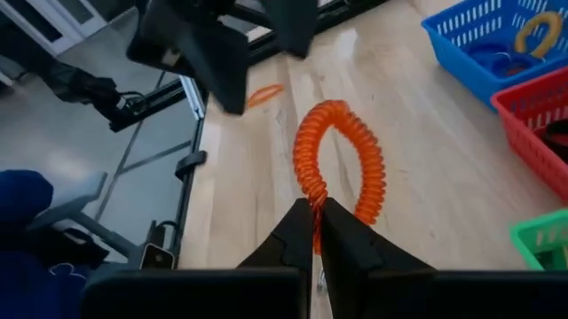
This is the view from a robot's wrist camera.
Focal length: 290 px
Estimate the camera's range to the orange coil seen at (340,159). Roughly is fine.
35 cm
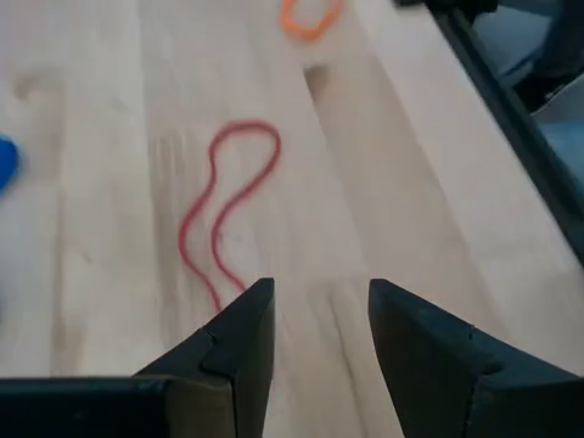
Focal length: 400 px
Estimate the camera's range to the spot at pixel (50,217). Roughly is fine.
19 cm
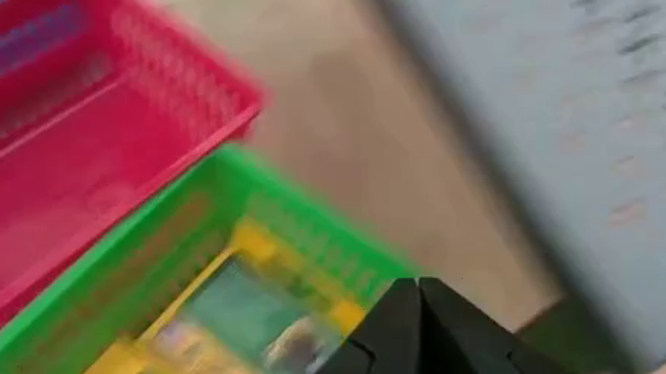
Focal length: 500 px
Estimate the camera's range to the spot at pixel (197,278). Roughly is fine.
20 cm
